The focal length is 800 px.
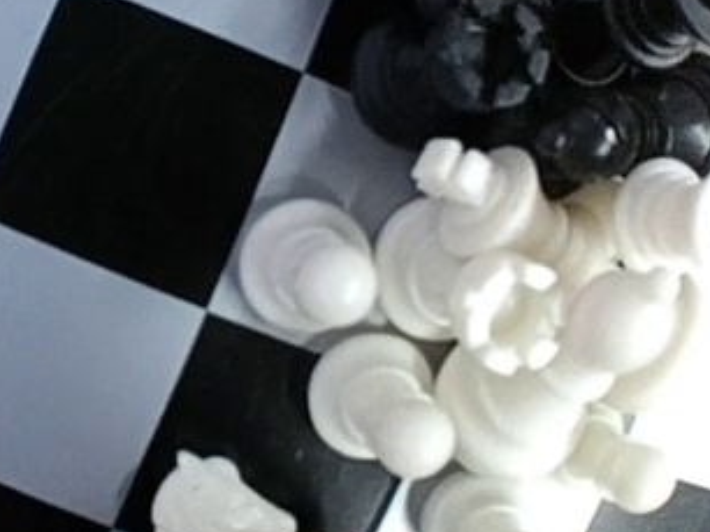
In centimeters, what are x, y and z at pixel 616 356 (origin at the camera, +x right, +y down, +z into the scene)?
(2.5, 0.9, 7.4)

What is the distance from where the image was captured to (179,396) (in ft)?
0.318

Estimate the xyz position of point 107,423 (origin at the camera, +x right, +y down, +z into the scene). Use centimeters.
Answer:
(-3.0, 2.0, 9.5)

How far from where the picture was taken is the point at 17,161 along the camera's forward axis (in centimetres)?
8.9

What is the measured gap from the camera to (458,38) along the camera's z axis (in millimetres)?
73

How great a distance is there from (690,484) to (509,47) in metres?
0.080

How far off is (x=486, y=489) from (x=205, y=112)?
0.060 meters

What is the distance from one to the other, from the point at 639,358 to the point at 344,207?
0.042 m

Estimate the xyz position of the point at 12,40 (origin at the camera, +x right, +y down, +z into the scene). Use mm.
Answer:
(-41, -27, 87)

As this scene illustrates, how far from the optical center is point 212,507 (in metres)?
0.091

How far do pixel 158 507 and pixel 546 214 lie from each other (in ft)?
0.182

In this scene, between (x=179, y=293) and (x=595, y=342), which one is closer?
(x=595, y=342)

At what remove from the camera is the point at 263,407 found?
10.0cm

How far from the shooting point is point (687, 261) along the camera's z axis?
0.071m

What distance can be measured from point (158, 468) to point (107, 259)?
0.091 feet

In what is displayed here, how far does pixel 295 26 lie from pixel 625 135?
0.140 feet

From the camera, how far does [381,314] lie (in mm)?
101

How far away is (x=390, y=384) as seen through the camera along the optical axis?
9.3 centimetres

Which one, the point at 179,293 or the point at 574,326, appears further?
the point at 179,293

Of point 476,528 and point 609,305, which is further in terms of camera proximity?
point 476,528

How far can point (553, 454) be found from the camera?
93 millimetres
